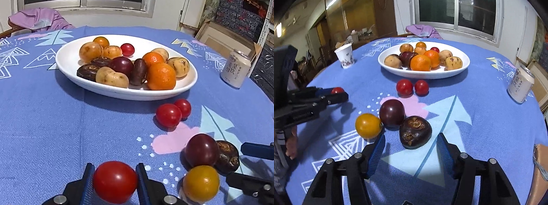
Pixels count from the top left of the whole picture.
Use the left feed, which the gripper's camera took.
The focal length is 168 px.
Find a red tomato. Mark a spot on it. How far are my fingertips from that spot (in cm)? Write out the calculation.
Where the fingertips would meet: pixel (114, 171), depth ≈ 13.1 cm
Red tomato: pixel (115, 185), depth ≈ 9.9 cm
Ahead = object depth - fingertip depth = 9.9 - 13.1 = -3.2 cm
Right of the fingertips ≈ 0.1 cm
Down from the fingertips ≈ 0.1 cm
Straight-line distance = √(ahead² + right² + down²) = √((-3.2)² + 0.1² + 0.1²) = 3.2 cm
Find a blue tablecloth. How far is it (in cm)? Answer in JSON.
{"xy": [13, 144], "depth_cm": 16.8}
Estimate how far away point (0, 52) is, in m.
0.344
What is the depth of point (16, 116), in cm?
19.9
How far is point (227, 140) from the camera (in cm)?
20.8
